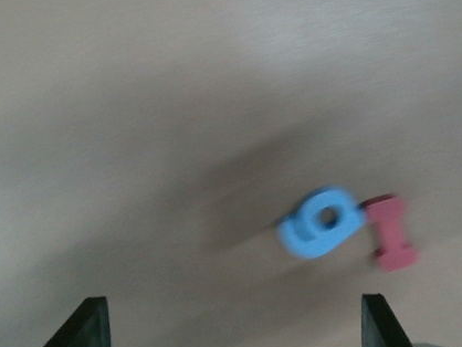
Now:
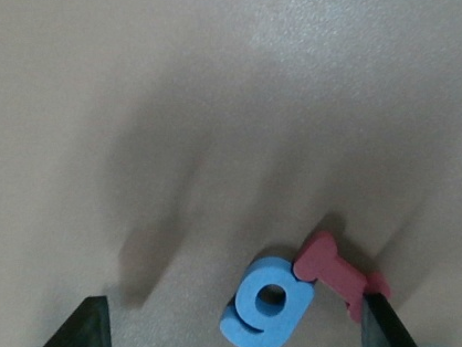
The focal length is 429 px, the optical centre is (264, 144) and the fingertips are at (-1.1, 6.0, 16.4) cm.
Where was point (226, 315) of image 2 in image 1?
[284, 221]
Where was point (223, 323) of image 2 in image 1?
[280, 226]
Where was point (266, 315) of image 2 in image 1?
[320, 229]
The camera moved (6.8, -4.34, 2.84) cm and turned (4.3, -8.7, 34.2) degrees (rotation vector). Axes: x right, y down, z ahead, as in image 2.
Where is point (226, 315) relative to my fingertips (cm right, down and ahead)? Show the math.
Same point in image 1: (284, 221)
Lens distortion: small
Without the rotation = (284, 221) rotated by (-4.3, 8.7, -34.2) degrees = (399, 210)
Shift in x = 399 - 226 = 173 px
Pixels from centre = 399 - 264 = 135 px
Depth = (focal length * move right - pixels from centre * move ahead) / shift = (429 * 6.8 - 135 * 2.84) / 173 = (2917.2 - 383.4) / 173 = 2533.8 / 173 = 14.6 cm
Right of the camera = (x - centre x) * depth / focal length = (226 - 264) * 14.6 / 429 = -1.3 cm
Down from the camera = (y - centre y) * depth / focal length = (315 - 144) * 14.6 / 429 = 5.8 cm
From the fingertips = (right, down, depth) - fingertips = (-1.3, 5.8, 14.6) - (-1.1, 6.0, 16.4) = (-0.2, -0.2, -1.8) cm
Would closing now pinch that exact spot? yes
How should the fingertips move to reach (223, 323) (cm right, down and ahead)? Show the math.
Same point in image 1: (280, 226)
Lens distortion: small
Without the rotation = (280, 226) rotated by (-4.3, 8.7, -34.2) degrees = (398, 217)
Shift in x = 398 - 223 = 175 px
Pixels from centre = 398 - 264 = 134 px
Depth = (focal length * move right - pixels from centre * move ahead) / shift = (429 * 6.8 - 134 * 2.84) / 175 = (2917.2 - 380.56) / 175 = 2536.64 / 175 = 14.5 cm
Right of the camera = (x - centre x) * depth / focal length = (223 - 264) * 14.5 / 429 = -1.4 cm
Down from the camera = (y - centre y) * depth / focal length = (323 - 144) * 14.5 / 429 = 6.1 cm
From the fingertips = (right, down, depth) - fingertips = (-1.4, 6.1, 14.5) - (-1.1, 6.0, 16.4) = (-0.3, 0.1, -1.9) cm
Would closing now pinch that exact spot? yes
